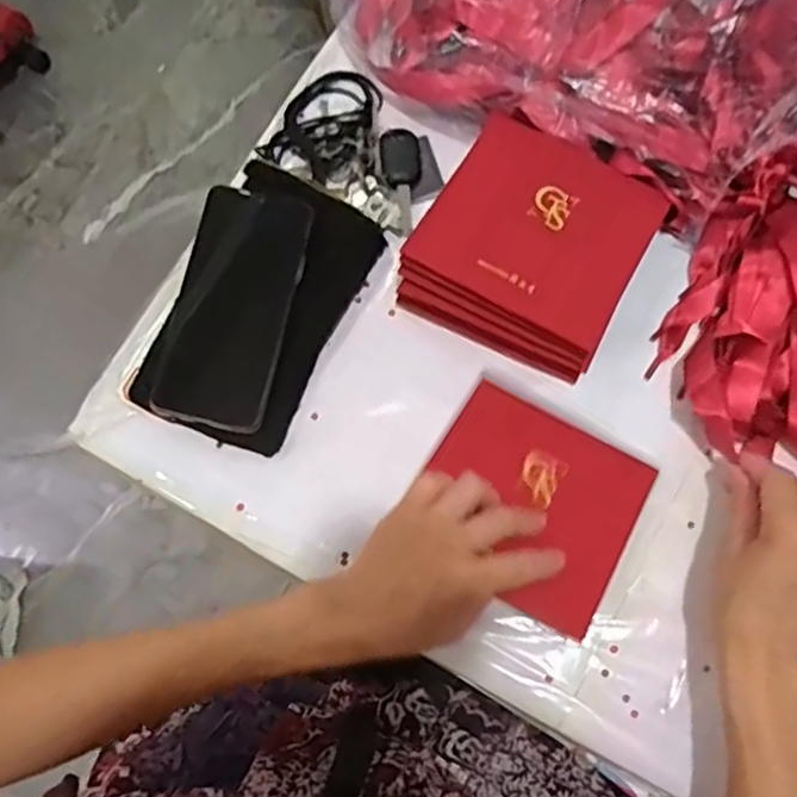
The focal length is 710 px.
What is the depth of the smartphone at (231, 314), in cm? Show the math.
Edge pixels: (261, 194), (199, 424)
Real size across the view ≈ 16.5 cm
Size in the image = √((261 − 199)² + (424 − 194)²) = 238 px
Distance = focal length × real size ÷ size in the image = 710 × 16.5 ÷ 238 = 49.2 cm
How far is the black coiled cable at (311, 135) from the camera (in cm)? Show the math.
Edge pixels: (256, 147), (375, 146)
Real size across the view ≈ 9.0 cm
Size in the image = √((375 − 256)² + (147 − 146)²) = 119 px
Distance = focal length × real size ÷ size in the image = 710 × 9.0 ÷ 119 = 53.7 cm
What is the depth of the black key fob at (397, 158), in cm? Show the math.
Edge pixels: (397, 128), (397, 187)
Real size across the view ≈ 4.4 cm
Size in the image = 187 − 128 = 59 px
Distance = focal length × real size ÷ size in the image = 710 × 4.4 ÷ 59 = 52.9 cm
